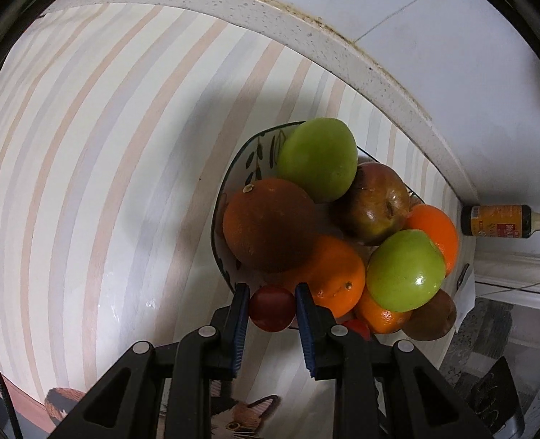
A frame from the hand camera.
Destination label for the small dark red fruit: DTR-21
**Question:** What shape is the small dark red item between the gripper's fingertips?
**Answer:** Round, like a ball

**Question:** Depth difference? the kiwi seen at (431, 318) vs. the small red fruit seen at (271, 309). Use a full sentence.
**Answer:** In this image, the kiwi seen at (431, 318) is behind the small red fruit seen at (271, 309) by roughly 5.1 cm.

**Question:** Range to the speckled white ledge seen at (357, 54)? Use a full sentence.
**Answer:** From where the picture was taken, the speckled white ledge seen at (357, 54) is about 16.4 cm away.

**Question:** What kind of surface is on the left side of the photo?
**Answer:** A striped, pale cloth-like surface

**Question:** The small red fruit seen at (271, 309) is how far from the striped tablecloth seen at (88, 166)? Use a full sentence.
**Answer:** The segment joining the striped tablecloth seen at (88, 166) and the small red fruit seen at (271, 309) has a length of 16.0 cm.

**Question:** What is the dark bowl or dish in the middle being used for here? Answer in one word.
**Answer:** Holding

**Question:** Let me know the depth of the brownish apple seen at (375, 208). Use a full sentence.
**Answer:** From where the picture was taken, the brownish apple seen at (375, 208) is about 13.6 cm away.

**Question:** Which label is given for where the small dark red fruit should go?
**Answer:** DTR-21

